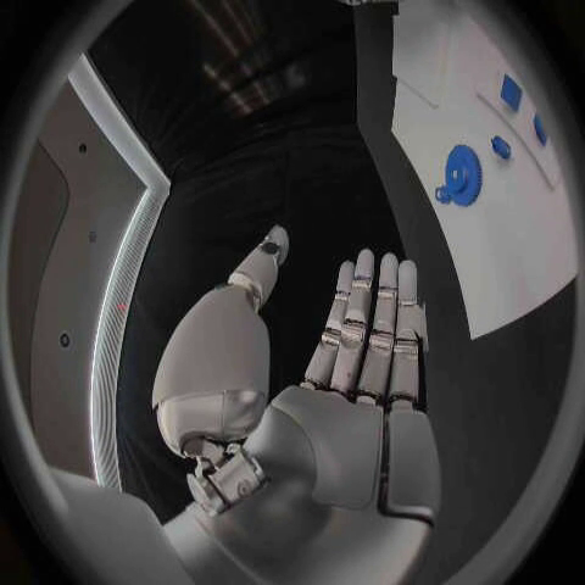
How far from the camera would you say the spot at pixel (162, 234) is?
around 45.7 inches
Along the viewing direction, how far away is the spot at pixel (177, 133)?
around 38.2 inches
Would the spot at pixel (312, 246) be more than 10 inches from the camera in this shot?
yes
